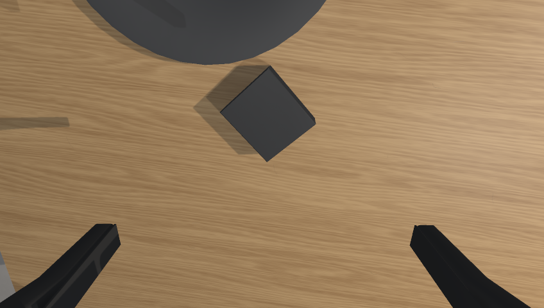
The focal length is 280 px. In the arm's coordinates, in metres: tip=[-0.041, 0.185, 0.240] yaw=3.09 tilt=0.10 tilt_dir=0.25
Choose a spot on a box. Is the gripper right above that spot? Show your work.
Box: pixel (269, 114)
Where the gripper would land: (285, 115)
Gap right in the image ≈ -0.014 m
Gap up in the image ≈ 0.000 m
Image right, in the arm's axes = (cos(yaw), sin(yaw)) = (cos(3.09), sin(3.09)) = (-0.999, 0.052)
Image up, in the arm's axes = (-sin(yaw), cos(yaw)) = (-0.052, -0.999)
Move = gap right × image right + gap up × image up = -0.014 × (-0.999, 0.052) + 0.000 × (-0.052, -0.999) = (0.014, -0.001) m
Goal = tip + move = (-0.041, 0.185) + (0.014, -0.001) = (-0.027, 0.184) m
Distance to move = √(0.014² + (-0.001)²) = 0.014 m
Lined up (within 0.02 m)? 0.014 < 0.02, so yes
